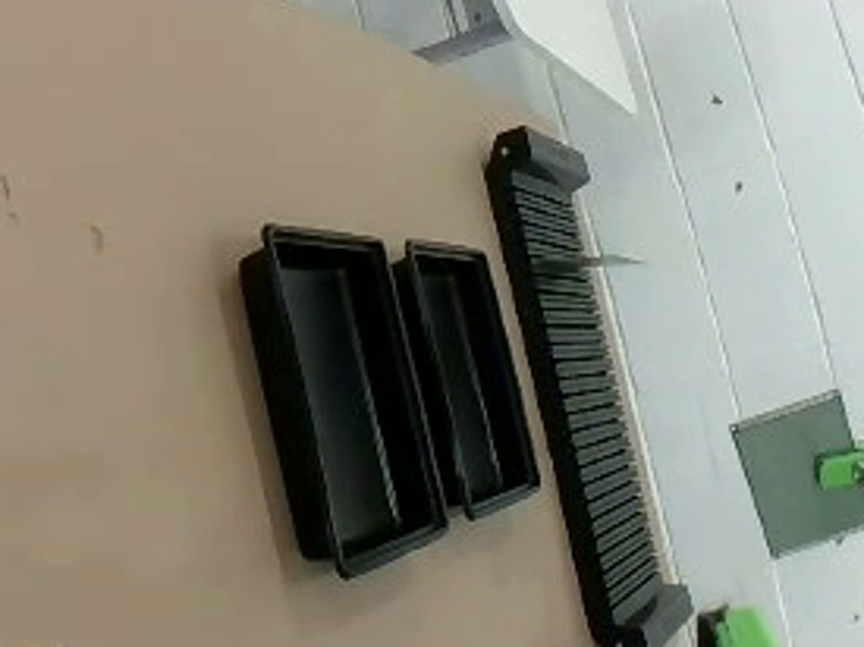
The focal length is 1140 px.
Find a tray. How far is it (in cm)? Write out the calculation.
Pixel: (381, 460)
Endpoints: (305, 232), (379, 563)
Apparent span = √((379 − 305)² + (563 − 232)²) = 339 px
True span ≈ 18.7 cm
Distance = focal length × true span / apparent span = 1140 × 18.7 / 339 = 62.9 cm
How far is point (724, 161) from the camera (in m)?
2.08
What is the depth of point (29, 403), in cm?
43.9
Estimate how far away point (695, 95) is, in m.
2.11
